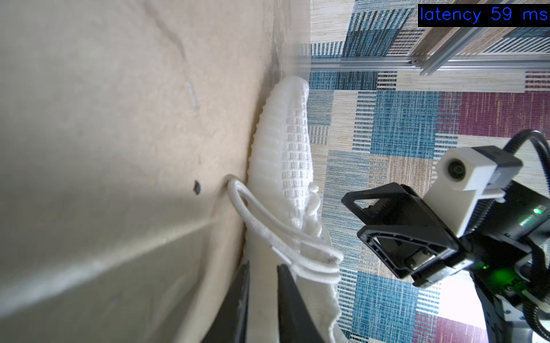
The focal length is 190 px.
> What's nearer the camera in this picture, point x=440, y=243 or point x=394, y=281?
Point x=440, y=243.
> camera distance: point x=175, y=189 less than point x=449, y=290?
Yep.
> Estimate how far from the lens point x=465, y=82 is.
About 0.633 m.
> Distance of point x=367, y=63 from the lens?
About 0.689 m.
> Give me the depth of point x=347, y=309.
About 0.704 m.
